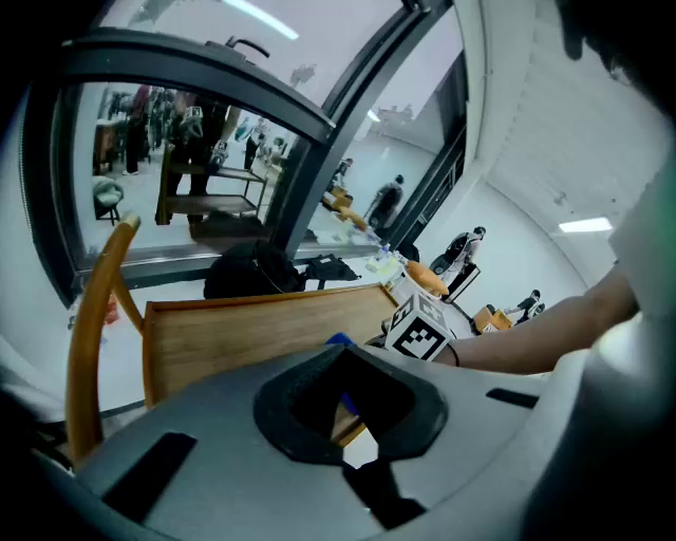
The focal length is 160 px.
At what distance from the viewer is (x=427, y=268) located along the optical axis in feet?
5.955

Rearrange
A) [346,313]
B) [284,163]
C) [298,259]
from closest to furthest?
[346,313] → [284,163] → [298,259]

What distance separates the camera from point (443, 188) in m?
1.981

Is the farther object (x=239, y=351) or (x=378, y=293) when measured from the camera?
(x=378, y=293)

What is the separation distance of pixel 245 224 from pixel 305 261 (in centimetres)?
40.2

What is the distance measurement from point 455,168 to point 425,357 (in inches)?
102.56

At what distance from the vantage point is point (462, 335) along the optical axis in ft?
7.898

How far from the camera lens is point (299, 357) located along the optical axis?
81mm

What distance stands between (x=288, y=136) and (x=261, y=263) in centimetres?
51.4

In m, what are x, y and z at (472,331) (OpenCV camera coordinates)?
(2.838, 1.373, 2.751)

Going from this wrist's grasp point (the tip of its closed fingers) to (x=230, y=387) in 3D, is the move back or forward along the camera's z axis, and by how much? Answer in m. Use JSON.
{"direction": "back", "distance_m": 0.061}

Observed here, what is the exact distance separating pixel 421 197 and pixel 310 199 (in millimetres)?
1763

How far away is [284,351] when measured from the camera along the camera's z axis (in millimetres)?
256

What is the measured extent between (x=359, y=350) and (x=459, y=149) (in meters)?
2.473

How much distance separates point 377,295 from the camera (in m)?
0.552

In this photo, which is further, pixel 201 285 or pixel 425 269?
pixel 425 269

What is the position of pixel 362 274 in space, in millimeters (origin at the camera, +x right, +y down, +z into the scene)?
(174, 50, 1300)

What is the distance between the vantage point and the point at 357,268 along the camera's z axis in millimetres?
1323

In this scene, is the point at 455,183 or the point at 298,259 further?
the point at 455,183

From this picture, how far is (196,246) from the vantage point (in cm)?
56.1

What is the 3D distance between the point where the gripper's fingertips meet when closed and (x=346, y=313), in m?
0.307

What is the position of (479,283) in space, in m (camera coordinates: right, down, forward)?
(3.009, 0.343, 2.856)

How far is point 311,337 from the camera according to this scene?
30.6cm

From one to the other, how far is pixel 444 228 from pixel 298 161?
285.5 cm

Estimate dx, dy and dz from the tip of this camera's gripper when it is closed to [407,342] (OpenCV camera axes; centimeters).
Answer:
(7.6, 4.3, 7.7)

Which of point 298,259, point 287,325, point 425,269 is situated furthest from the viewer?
point 425,269

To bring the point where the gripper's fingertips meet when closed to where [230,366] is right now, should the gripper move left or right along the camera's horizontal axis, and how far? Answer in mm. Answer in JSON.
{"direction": "left", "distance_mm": 175}
